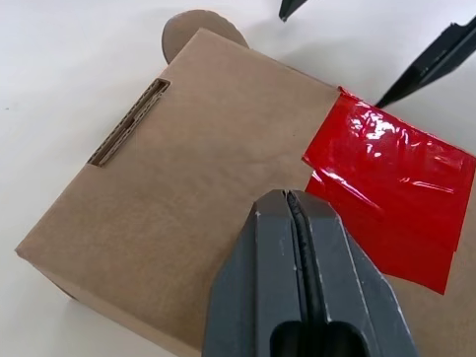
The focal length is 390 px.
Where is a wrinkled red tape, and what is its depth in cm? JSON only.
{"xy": [389, 196], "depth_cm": 11.6}
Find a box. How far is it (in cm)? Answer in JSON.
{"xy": [162, 206], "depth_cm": 10.3}
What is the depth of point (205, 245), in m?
0.099
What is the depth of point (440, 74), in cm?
16.4
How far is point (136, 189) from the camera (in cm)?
10.4
